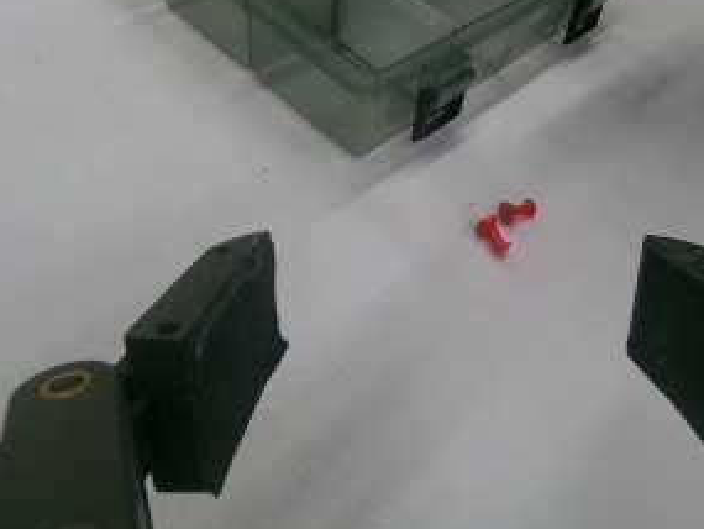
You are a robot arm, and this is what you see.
(1) how far between the box latch at (438,100) and the spot at pixel (487,134)
Give it in m. Digits only.
Solution: 0.039
(2) What distance is the spot at pixel (487,134) from the camera at in m? Digits only.
Solution: 0.225
(3) Please report the distance between the lens and the box latch at (438,100). Give it in m. Digits only.
Solution: 0.197
(4) Are the camera and the spot at pixel (495,332) separated by more than 0.09 m? Answer yes or no.
Solution: Yes
(5) If you measured straight from the spot at pixel (223,330) to the spot at pixel (275,465) with a ruler, what would you get in m? Digits only.
Solution: 0.079
